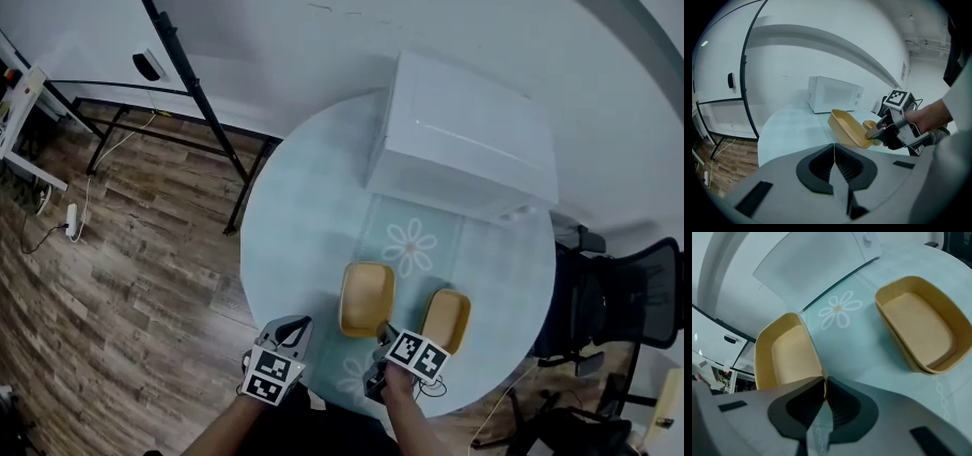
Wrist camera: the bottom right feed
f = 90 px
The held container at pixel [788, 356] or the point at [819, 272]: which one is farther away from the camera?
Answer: The point at [819, 272].
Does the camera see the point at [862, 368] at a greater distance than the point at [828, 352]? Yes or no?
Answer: No.
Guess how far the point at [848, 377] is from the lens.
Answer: 17.9 cm.
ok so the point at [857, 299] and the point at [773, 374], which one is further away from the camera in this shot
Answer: The point at [857, 299].
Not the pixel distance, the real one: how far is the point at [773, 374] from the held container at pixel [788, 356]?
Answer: 4.8 cm.
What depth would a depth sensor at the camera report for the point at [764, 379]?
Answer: 13.7 cm.
